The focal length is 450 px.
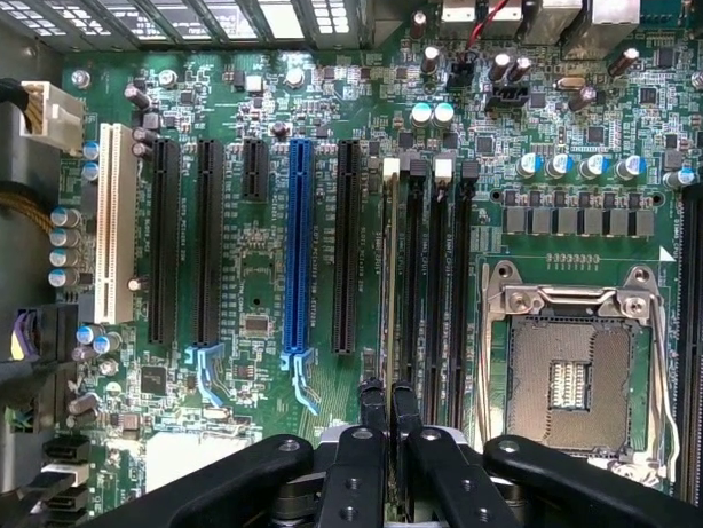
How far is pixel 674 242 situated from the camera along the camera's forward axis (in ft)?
0.611

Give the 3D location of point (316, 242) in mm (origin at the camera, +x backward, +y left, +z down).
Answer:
(-198, 15, -9)

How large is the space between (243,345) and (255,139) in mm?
91

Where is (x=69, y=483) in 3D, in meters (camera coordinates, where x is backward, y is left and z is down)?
(-0.195, 0.125, 0.097)

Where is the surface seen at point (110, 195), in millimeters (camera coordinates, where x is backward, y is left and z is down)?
(-191, 103, -29)

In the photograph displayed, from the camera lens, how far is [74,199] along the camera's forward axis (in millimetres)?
206

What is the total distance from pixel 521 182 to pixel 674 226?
0.065 meters

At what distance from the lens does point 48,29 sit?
18.8 cm

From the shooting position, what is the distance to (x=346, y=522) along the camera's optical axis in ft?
0.236

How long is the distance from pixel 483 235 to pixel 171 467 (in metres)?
0.170

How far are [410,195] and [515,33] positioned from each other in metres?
0.082

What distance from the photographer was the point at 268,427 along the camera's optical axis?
0.198 meters

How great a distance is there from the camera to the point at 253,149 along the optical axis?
0.194 m

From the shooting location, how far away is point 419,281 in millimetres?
191

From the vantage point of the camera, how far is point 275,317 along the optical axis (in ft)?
0.653

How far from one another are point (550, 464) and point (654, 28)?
18.9 centimetres

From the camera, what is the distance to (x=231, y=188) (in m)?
0.201

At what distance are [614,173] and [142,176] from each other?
205 mm
